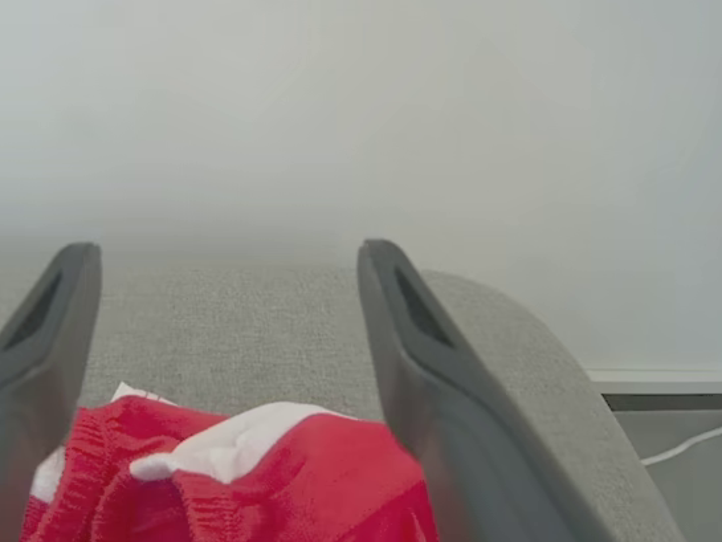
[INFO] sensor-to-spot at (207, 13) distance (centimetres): 38.6
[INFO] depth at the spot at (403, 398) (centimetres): 9.0
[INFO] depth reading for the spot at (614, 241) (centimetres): 61.8
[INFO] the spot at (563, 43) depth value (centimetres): 44.8
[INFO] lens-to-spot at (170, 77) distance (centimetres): 40.9
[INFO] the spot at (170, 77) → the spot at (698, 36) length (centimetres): 37.0
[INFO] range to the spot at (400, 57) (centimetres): 42.5
